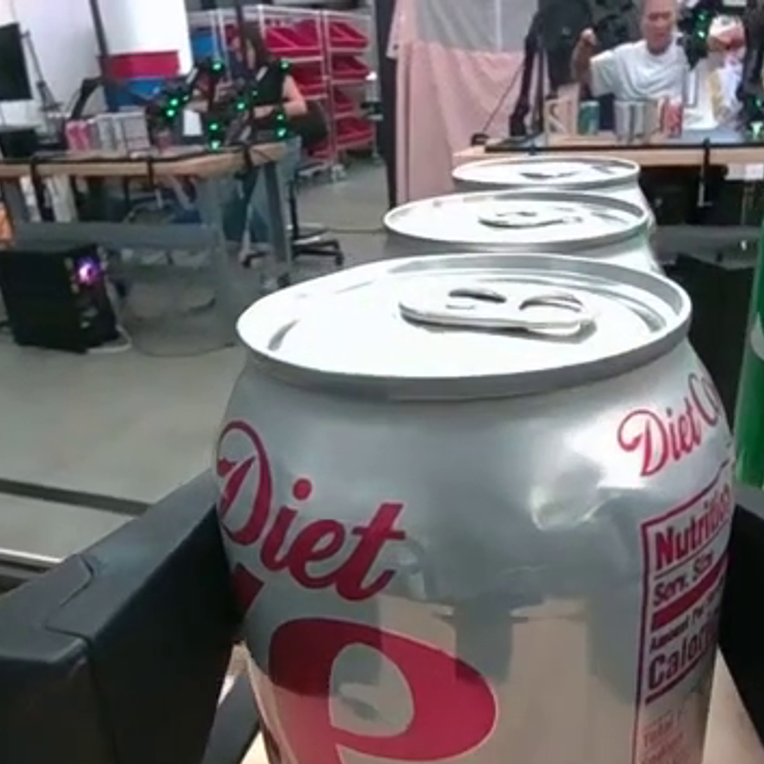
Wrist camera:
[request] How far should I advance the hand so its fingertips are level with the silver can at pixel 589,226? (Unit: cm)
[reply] 4.9 cm
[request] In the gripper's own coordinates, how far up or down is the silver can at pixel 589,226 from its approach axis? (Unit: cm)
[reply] Up by 3.6 cm
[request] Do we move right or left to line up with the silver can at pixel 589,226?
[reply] Right
